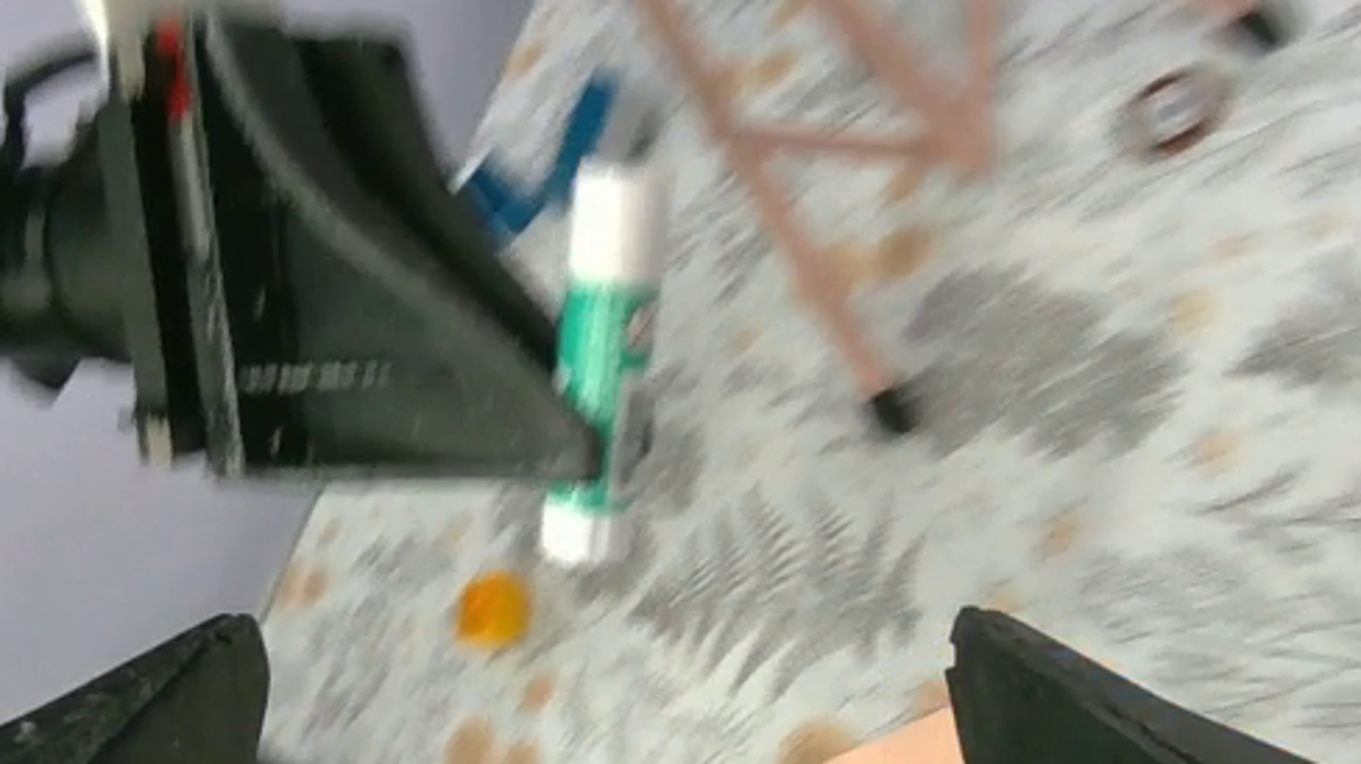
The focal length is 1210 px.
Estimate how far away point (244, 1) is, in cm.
28.2
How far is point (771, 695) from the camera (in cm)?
51.1
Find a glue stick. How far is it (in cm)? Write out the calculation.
Pixel: (620, 179)
Endpoints: (560, 326), (655, 334)
Size in the image = sqrt((655 - 560)^2 + (334 - 326)^2) = 95 px
Real size: about 1.9 cm
Distance from the camera = focal length * real size / size in the image = 1210 * 1.9 / 95 = 24.2 cm
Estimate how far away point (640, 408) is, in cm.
24.9
